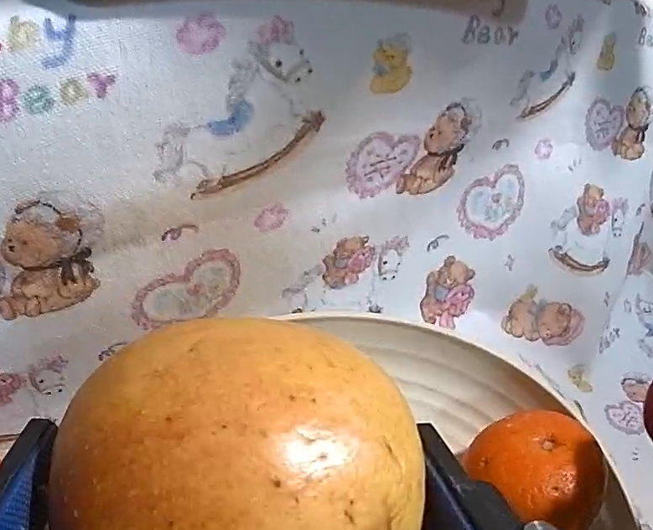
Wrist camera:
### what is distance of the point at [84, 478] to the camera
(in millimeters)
About 74 millimeters

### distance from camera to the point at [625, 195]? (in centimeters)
About 23.0 centimeters

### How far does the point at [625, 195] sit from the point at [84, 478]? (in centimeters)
About 26.0 centimeters

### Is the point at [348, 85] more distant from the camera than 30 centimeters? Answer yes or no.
No

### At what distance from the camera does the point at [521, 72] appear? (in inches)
About 6.7 inches

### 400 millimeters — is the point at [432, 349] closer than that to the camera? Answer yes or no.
Yes

